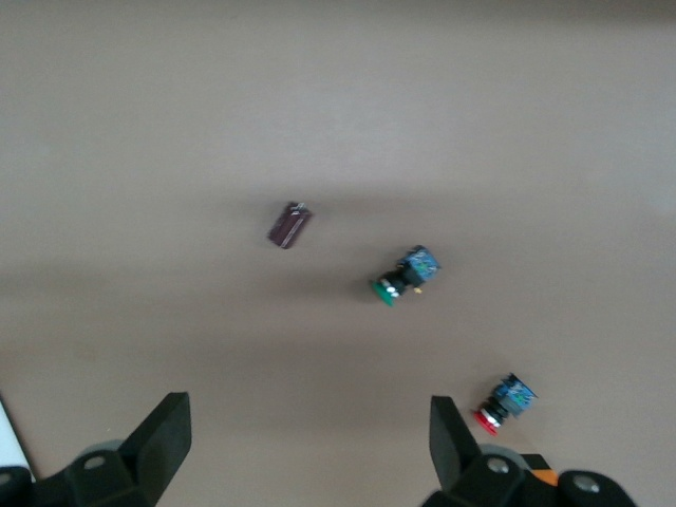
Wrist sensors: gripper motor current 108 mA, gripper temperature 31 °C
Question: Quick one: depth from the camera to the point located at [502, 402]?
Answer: 52.2 centimetres

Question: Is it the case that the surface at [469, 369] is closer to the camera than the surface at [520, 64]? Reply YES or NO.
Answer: NO

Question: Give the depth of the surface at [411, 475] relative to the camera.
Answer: 57.3 centimetres

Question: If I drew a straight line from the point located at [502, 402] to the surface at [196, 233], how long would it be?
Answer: 44.0 centimetres

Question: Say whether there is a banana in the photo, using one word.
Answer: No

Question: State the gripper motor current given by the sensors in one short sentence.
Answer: The gripper motor current is 108 mA.

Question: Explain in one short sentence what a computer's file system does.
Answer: A file system organises how data is stored and found on a storage device.

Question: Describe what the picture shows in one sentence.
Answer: Three small objects, one dark and boxy and two with blue patterned parts and a green or red end, lie on a plain greyish-beige surface, with black gripper parts along the bottom edge.

